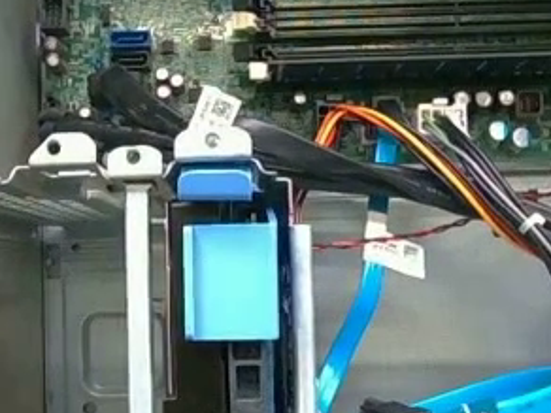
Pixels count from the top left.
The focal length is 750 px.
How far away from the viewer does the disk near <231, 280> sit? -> Depth: 0.167 m.
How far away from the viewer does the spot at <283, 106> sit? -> Depth: 0.312 m.
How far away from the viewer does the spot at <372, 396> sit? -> Depth: 0.324 m.
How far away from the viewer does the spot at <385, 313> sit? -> Depth: 0.328 m.
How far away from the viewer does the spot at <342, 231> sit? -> Depth: 0.326 m.
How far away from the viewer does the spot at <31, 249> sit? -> Depth: 0.298 m.
